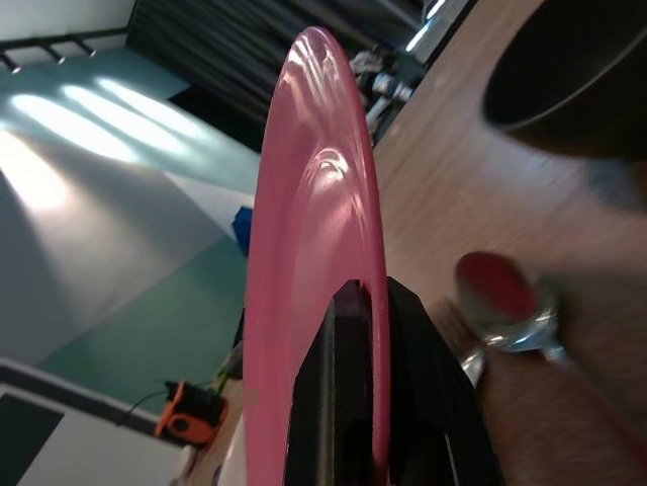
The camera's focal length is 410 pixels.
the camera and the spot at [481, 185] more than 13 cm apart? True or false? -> true
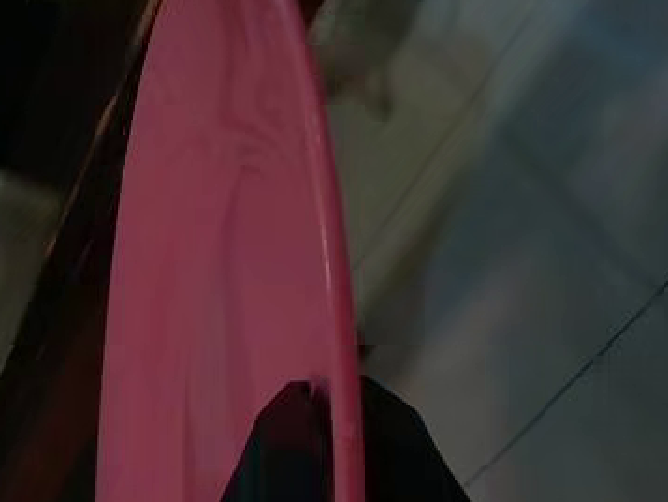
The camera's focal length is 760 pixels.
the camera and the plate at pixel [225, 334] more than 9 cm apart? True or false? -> true
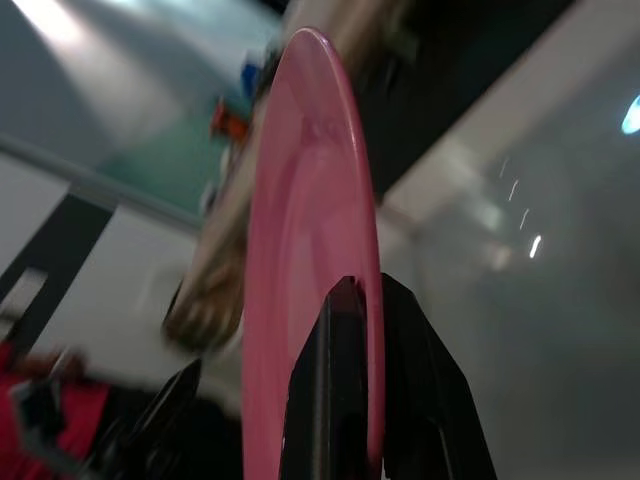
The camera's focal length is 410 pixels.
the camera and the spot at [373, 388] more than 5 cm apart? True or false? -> true
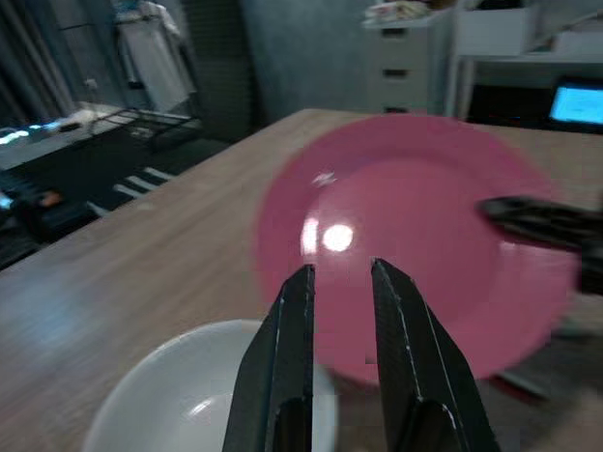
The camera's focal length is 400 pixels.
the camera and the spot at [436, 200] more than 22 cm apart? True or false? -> true
